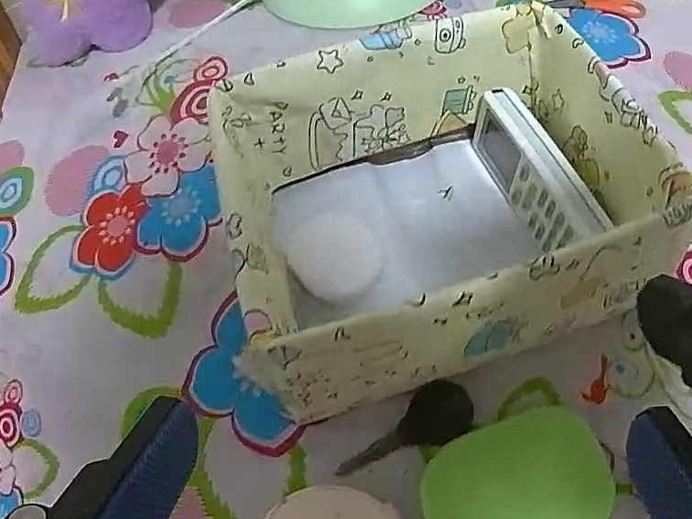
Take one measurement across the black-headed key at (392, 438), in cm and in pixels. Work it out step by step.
Actual span ≈ 7.7 cm
Opposite edges: (336, 470), (469, 395)
Span in the image = sqrt((469 - 336)^2 + (470 - 395)^2) = 153 px
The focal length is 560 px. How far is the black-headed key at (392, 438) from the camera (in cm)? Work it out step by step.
Distance from the camera = focal length * actual span / span in the image = 560 * 7.7 / 153 = 28.2 cm
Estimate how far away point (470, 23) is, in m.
0.290
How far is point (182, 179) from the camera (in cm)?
36.2
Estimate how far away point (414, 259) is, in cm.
31.8
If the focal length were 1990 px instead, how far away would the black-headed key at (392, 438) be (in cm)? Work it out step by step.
Distance from the camera = focal length * actual span / span in the image = 1990 * 7.7 / 153 = 100.2 cm
